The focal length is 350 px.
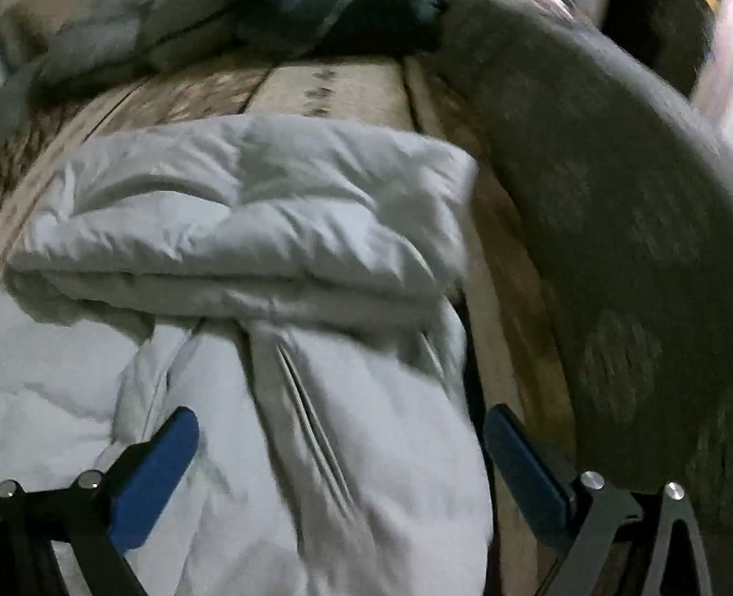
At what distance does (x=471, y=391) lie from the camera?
23.7cm

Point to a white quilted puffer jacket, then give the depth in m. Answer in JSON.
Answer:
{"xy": [249, 285], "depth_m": 0.202}

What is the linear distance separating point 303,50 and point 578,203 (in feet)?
2.12

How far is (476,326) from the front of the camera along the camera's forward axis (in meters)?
0.27

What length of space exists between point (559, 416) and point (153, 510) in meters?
0.26

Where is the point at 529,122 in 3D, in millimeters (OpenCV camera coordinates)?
(183, -193, 316)

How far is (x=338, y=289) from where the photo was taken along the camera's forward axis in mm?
203

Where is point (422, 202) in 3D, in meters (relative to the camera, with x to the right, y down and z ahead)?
(0.033, -0.054, 0.190)

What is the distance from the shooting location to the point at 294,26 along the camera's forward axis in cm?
54.3

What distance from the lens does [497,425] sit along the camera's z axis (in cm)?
10.0

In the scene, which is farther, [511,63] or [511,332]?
[511,63]

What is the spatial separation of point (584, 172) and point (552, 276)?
0.10 meters

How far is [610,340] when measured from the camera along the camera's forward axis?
19.8 cm

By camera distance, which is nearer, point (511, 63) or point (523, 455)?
point (523, 455)

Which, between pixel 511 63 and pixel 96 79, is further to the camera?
pixel 96 79

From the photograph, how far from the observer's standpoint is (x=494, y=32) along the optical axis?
37.8 cm

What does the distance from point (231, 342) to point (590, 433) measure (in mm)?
260

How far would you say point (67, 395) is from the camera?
0.18 m
